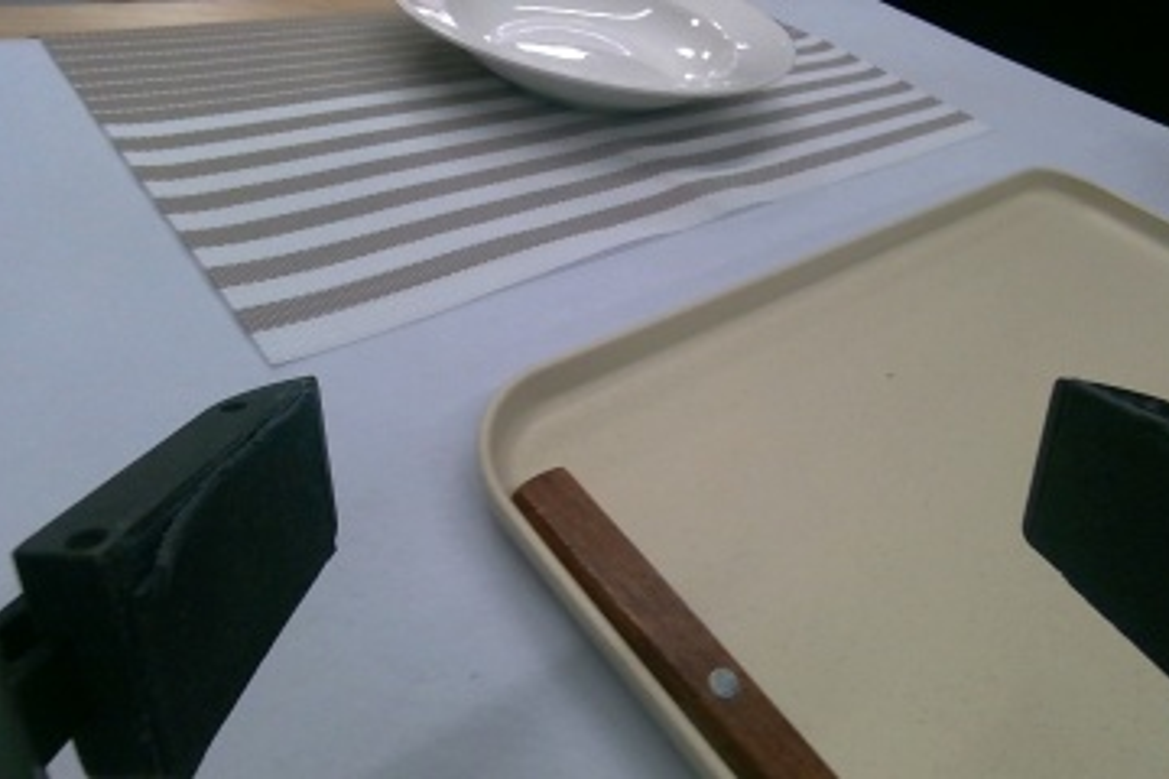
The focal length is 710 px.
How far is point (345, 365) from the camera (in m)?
0.200
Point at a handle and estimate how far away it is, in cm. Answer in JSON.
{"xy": [647, 618], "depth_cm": 14.4}
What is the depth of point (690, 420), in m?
0.205
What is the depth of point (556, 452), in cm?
18.7
